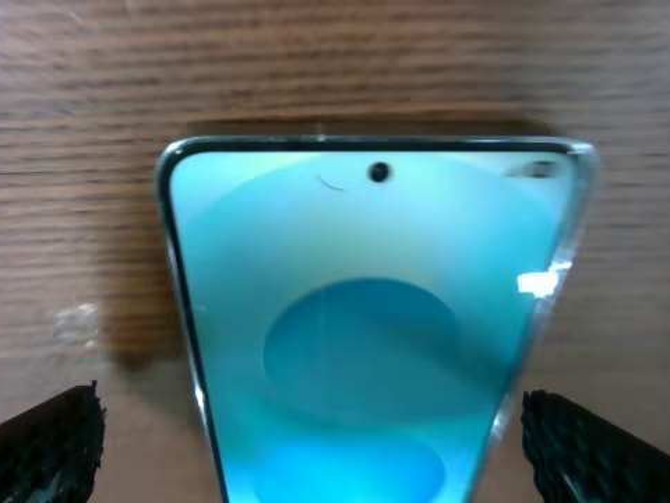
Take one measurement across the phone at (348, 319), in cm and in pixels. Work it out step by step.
Physical size ≈ 7.3 cm
Endpoints: (183, 319), (540, 319)
Apparent size = 540 − 183 = 357 px
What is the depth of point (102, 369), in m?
0.10
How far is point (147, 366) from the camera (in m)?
0.10
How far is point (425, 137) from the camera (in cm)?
7.9
